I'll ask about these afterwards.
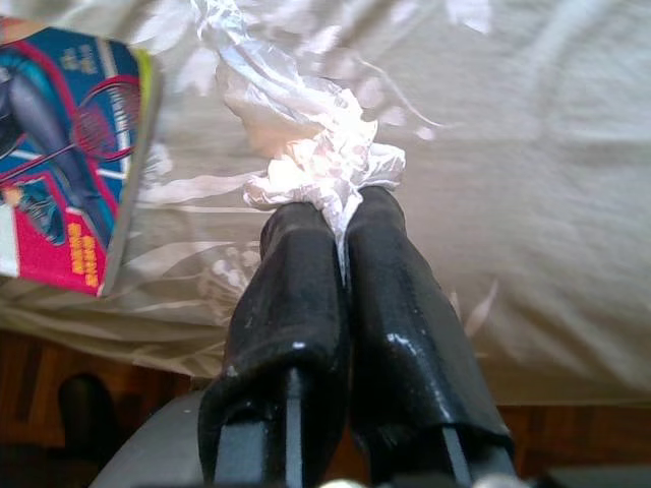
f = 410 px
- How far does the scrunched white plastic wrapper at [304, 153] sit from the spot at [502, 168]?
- 0.191 metres
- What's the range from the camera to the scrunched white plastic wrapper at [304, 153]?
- 0.095 metres
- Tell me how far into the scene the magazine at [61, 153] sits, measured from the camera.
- 0.232 metres
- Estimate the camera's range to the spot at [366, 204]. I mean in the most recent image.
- 0.083 metres
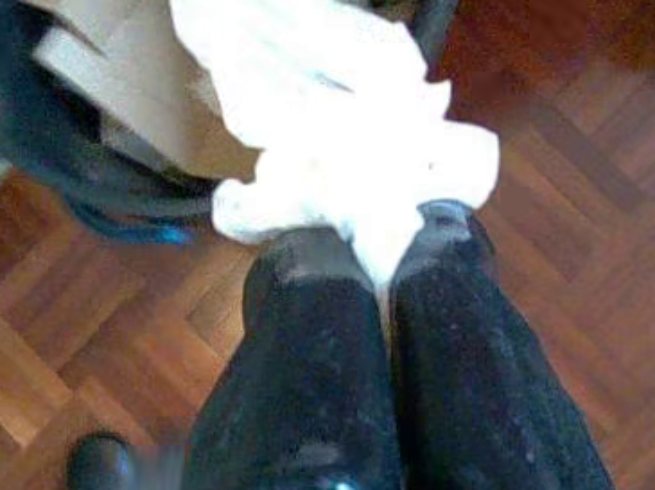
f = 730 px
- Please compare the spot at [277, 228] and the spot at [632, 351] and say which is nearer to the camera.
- The spot at [277, 228]
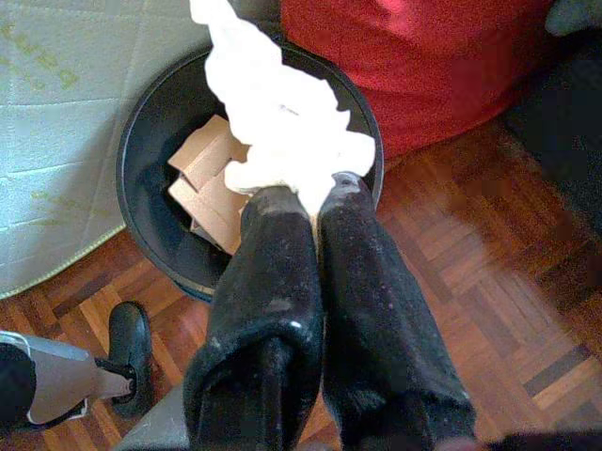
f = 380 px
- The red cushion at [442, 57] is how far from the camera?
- 0.437 metres
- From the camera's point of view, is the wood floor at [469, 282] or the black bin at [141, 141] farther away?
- The wood floor
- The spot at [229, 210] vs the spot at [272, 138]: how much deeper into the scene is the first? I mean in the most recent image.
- 0.437 metres
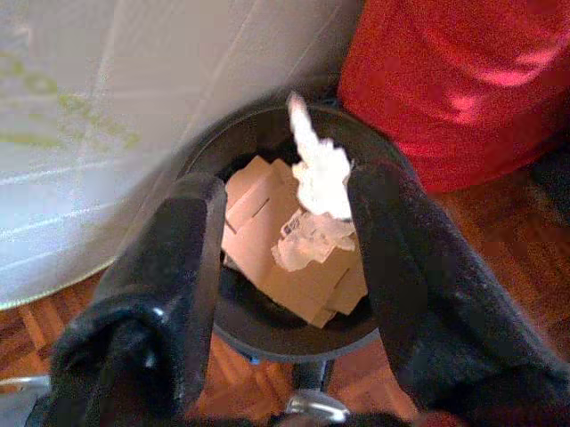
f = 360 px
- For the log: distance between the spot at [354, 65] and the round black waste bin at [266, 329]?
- 0.322 metres
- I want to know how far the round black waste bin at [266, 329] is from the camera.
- 0.450 metres
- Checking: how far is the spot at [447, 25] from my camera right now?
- 0.203 metres
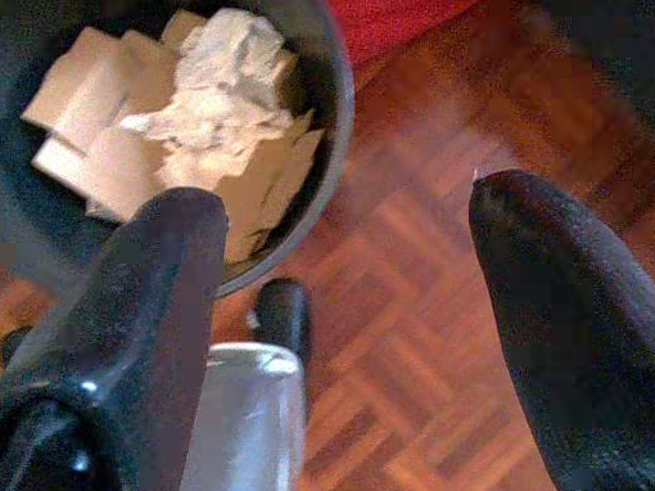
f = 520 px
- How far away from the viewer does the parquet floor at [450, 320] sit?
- 0.646 metres
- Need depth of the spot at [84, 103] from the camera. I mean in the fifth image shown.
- 0.441 metres
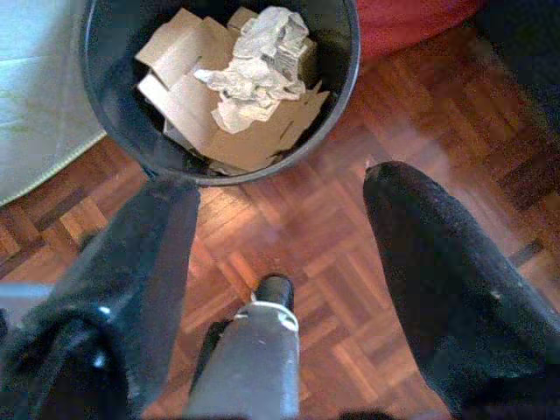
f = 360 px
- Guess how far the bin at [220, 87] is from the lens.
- 0.489 metres
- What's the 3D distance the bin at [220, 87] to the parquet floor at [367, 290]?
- 0.422 metres
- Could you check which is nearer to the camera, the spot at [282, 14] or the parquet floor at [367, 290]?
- The spot at [282, 14]
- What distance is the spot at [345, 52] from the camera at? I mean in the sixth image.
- 0.367 metres
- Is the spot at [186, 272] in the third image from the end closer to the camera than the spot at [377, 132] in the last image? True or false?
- True
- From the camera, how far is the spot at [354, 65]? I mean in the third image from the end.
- 0.332 metres
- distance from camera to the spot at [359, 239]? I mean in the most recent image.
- 0.631 metres
